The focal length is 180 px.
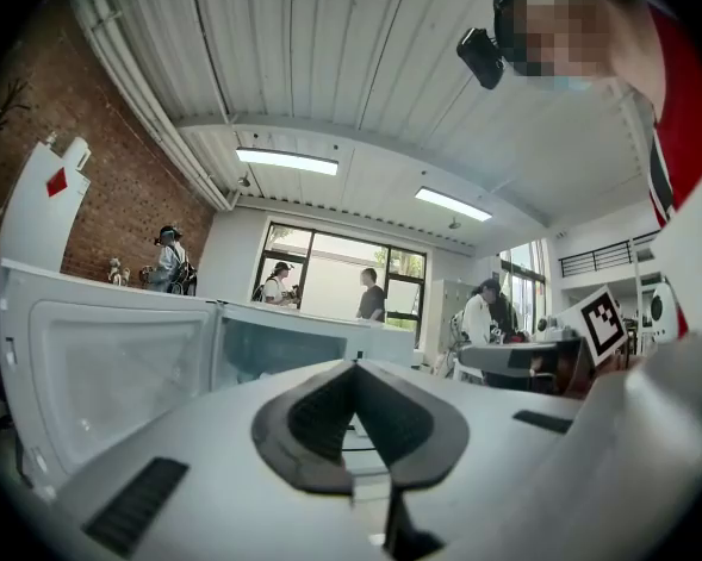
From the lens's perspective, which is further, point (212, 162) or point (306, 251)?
point (306, 251)

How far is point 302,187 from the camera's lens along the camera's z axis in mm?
2569

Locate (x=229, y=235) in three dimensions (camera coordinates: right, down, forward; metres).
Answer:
(-2.189, -0.799, 2.818)

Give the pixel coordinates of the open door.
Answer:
(103, 376)

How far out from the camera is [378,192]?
97.35 inches

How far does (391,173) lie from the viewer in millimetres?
2041

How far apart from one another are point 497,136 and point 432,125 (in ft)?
2.284

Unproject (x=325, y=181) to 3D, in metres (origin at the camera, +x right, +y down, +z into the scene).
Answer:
(-0.365, -1.432, 2.376)

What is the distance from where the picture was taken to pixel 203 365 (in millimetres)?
262

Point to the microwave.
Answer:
(293,346)

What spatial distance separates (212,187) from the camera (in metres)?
2.067

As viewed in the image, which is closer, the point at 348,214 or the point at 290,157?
the point at 290,157

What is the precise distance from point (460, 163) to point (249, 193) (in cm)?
333.4

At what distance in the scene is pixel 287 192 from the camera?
2.733 metres

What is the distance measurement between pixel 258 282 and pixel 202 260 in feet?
3.698

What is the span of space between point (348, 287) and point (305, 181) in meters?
1.979

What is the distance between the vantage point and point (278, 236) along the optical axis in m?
3.215

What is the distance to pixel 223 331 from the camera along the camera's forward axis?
12.43 inches

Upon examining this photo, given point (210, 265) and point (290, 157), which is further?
point (210, 265)
